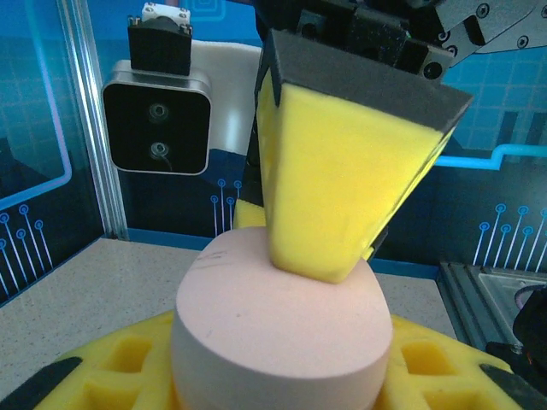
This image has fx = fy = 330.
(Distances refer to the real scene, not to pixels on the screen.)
Operator: How far is the point at (73,266) to the point at (466,227)?
Robot: 29.7 inches
Operator: Are the camera and the point at (284,272) separated by more than 4.9 inches?
Robot: No
Operator: Estimate how far from the lens the point at (168,184) is.
Robot: 28.9 inches
